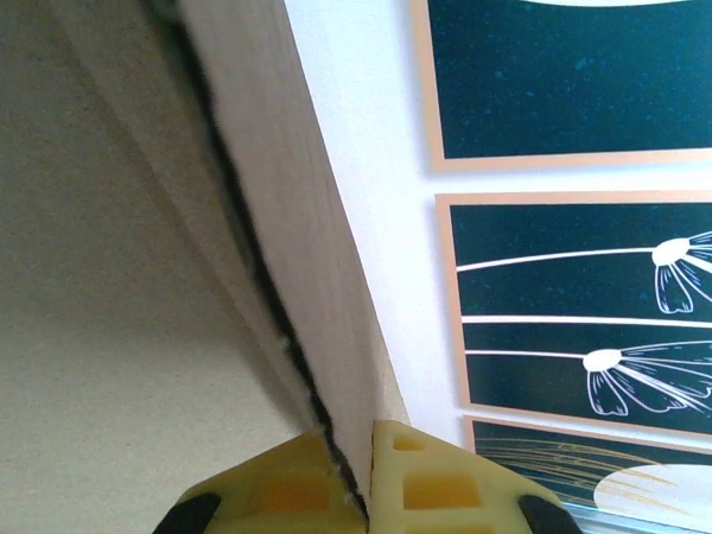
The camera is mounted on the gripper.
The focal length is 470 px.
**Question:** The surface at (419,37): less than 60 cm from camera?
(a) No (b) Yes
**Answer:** b

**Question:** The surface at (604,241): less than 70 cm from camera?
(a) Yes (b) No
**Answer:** a

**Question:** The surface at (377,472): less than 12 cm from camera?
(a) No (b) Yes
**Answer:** b

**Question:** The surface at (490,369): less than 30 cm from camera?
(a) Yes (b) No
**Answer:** b

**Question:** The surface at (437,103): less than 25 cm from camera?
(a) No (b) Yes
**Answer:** a

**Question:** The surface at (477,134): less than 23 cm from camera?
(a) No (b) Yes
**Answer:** a

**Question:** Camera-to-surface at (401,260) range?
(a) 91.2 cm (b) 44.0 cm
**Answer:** b

